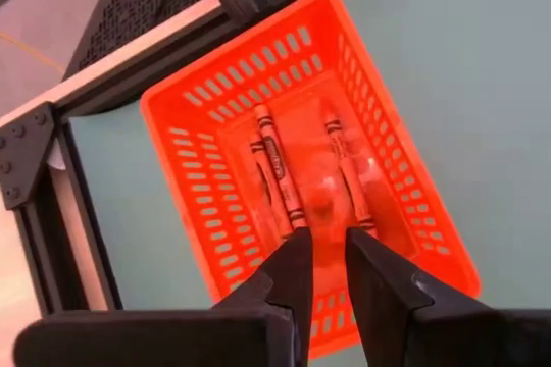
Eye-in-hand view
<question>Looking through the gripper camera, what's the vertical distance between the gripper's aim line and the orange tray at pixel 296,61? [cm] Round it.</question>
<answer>6 cm up</answer>
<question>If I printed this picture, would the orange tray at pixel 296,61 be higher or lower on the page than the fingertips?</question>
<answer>Higher</answer>
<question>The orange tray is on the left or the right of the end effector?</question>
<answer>Left</answer>
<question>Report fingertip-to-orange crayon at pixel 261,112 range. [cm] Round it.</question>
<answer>Around 15 cm</answer>
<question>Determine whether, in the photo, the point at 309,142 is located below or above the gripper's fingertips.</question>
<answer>Above</answer>
